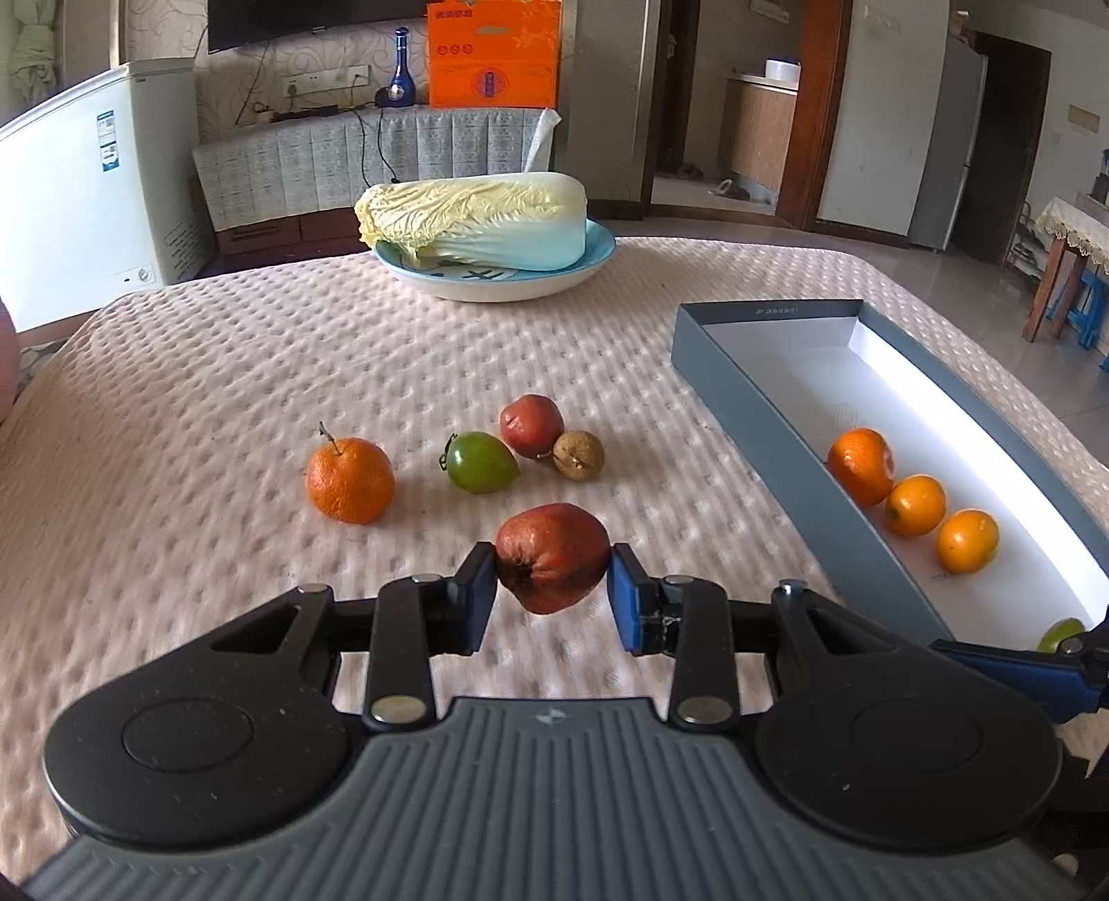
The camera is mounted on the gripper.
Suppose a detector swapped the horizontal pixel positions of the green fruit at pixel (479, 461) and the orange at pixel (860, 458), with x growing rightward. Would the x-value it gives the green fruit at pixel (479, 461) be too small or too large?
too large
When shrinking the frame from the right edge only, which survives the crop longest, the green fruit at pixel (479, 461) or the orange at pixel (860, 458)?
the green fruit
